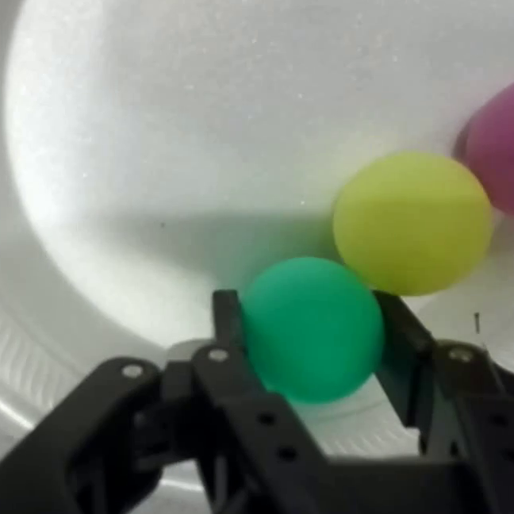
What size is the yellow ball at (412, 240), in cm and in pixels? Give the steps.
True size ~ 3.9 cm
Edge pixels: (412, 151), (412, 296)
Size in pixels = 296 - 151 = 145 px
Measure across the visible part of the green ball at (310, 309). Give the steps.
True size ~ 3.7 cm
Edge pixels: (306, 257), (320, 403)
Size in pixels = sqrt((320 - 306)**2 + (403 - 257)**2) = 147 px
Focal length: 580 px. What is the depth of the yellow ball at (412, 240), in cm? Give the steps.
Distance = focal length * true size / size in pixels = 580 * 3.9 / 145 = 15.6 cm
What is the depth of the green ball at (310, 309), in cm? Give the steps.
Distance = focal length * true size / size in pixels = 580 * 3.7 / 147 = 14.6 cm
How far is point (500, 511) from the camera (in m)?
0.075
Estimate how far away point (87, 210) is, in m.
0.173
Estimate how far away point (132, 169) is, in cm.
17.0
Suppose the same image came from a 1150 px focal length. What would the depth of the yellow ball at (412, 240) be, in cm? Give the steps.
Distance = focal length * true size / size in pixels = 1150 * 3.9 / 145 = 30.9 cm
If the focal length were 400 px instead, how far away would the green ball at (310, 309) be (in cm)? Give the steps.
Distance = focal length * true size / size in pixels = 400 * 3.7 / 147 = 10.1 cm
